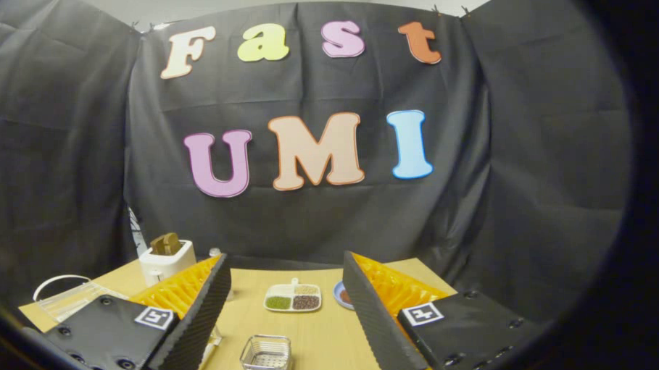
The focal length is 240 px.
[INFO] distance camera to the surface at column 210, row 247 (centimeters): 90
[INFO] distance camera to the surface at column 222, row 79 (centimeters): 87
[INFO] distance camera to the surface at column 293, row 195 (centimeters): 90
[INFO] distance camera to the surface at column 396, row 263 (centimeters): 82
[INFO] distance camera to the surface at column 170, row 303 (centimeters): 7
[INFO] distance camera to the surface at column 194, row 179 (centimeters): 88
